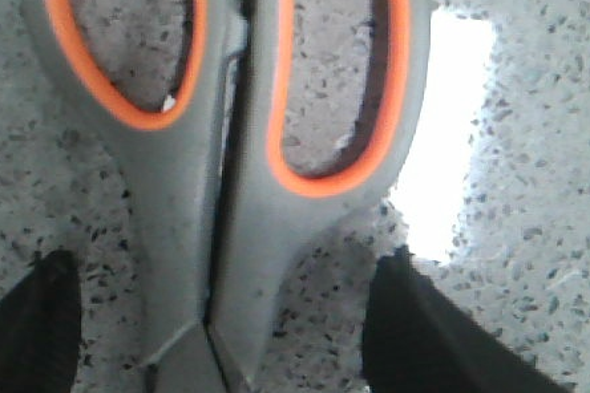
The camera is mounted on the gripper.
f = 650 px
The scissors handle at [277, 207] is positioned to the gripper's right.
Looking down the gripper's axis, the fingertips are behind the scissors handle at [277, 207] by 13 mm.
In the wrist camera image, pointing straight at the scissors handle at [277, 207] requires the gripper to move up.
